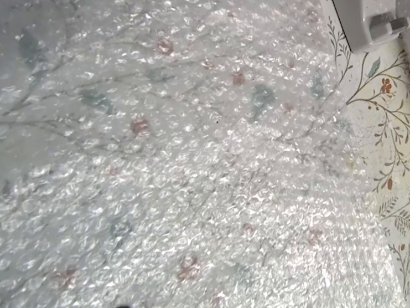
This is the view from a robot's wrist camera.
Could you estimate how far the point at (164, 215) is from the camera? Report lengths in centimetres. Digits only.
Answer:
26.3
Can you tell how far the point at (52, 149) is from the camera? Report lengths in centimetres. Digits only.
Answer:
24.4
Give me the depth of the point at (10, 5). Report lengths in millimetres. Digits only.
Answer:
239
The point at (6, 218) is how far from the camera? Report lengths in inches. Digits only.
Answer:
9.3
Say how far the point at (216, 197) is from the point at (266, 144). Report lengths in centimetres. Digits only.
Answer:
5.4
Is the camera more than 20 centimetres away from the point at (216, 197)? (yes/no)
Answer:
Yes.
